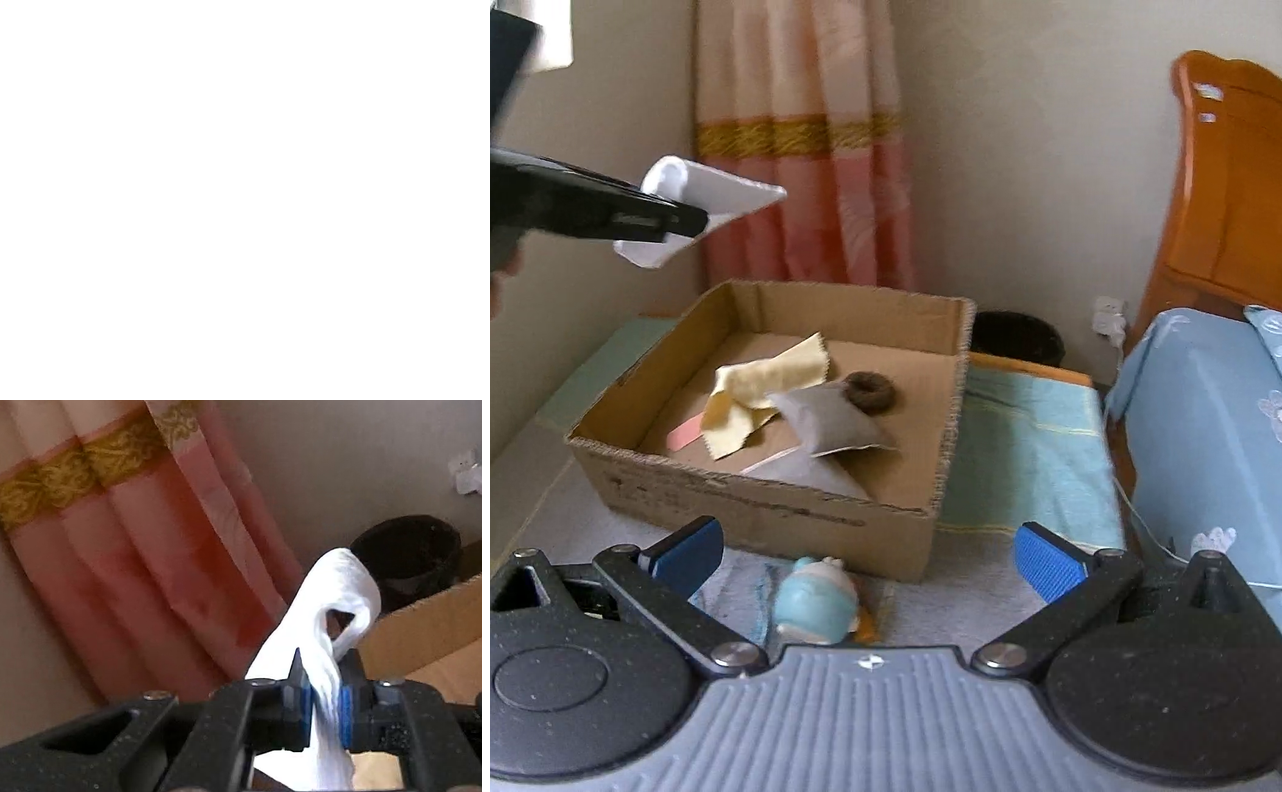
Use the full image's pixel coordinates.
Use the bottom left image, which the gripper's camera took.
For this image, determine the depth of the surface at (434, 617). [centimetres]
33.8
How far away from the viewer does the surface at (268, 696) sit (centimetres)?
10.7
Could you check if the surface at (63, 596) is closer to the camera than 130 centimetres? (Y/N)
Y.
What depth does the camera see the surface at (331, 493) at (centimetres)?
105.2
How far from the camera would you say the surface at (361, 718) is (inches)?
4.0
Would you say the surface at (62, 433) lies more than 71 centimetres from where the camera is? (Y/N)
N.
